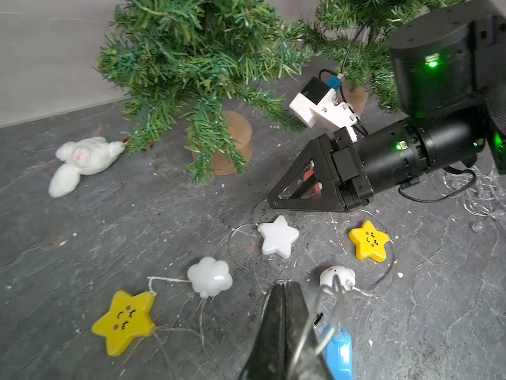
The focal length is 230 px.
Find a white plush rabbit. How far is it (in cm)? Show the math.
Position in the image: (88, 156)
Opposite edges: (69, 141), (90, 174)
Size in pixels = sqrt((90 - 69)^2 + (174 - 141)^2) = 39 px
Actual size ≈ 6.0 cm
Distance = focal length * actual size / size in pixels = 230 * 6.0 / 39 = 35.4 cm
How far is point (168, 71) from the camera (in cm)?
21.1
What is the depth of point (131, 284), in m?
0.282
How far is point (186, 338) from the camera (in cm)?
25.7
